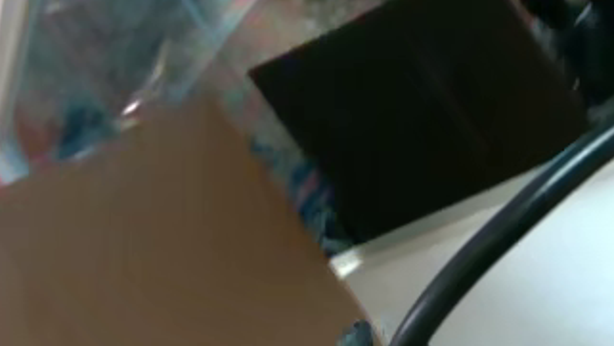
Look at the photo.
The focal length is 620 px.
> Where along the depth axis is pixel <155, 280>, counting from the camera? A rough figure will do.
I'd estimate 90 centimetres.
> From where this photo was taken, how far away is pixel <234, 197>? A rough figure will do.
Approximately 99 centimetres.
> What's the distance to pixel <393, 155> from the camera position? A rough figure will do.
Pixel <393, 155> sits about 94 centimetres away.
> Has pixel <190, 134> got more than 200 centimetres of space between it and the camera?
No
> which of pixel <102, 67> and pixel <56, 176> does the camera see from farther away
Pixel <102, 67> is further away.
> how far between pixel <190, 134> and pixel <155, 280>
A rough figure will do.
Estimated: 22 centimetres.
> Can you tell how far pixel <153, 331> is from the camera? A rough figure will do.
Somewhere near 88 centimetres.
